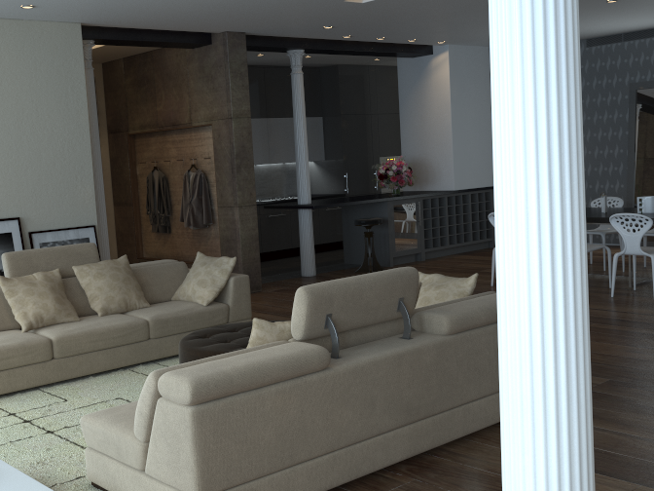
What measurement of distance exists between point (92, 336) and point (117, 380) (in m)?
0.38

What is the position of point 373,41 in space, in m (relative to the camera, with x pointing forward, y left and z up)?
(11.39, -0.60, 2.68)

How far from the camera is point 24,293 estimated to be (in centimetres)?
638

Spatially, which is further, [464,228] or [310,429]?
[464,228]

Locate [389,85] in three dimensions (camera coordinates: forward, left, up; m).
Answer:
(14.74, -1.06, 2.72)

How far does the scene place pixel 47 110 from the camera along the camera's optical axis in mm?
8265

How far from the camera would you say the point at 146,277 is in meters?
7.25

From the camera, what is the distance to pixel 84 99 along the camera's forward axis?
8.53 metres

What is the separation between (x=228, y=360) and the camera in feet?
12.0

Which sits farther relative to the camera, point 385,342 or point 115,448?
point 385,342

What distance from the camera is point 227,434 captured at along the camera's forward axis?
3.48m

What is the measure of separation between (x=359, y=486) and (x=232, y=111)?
21.1 ft

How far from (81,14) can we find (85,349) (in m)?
3.46

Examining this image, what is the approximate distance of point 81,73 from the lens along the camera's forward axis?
27.9 ft

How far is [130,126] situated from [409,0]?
458cm

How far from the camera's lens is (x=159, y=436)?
11.7ft

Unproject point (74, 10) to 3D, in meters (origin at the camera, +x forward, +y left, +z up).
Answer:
(7.79, 2.30, 2.14)

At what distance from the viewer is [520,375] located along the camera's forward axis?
1659 millimetres

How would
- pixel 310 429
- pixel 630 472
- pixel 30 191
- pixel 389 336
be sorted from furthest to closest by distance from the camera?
pixel 30 191 → pixel 389 336 → pixel 630 472 → pixel 310 429

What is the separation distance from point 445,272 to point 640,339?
4318 millimetres

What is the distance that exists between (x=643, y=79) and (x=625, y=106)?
45cm

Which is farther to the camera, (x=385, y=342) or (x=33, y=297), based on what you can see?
(x=33, y=297)

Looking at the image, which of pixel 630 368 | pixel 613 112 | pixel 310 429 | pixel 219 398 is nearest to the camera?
pixel 219 398
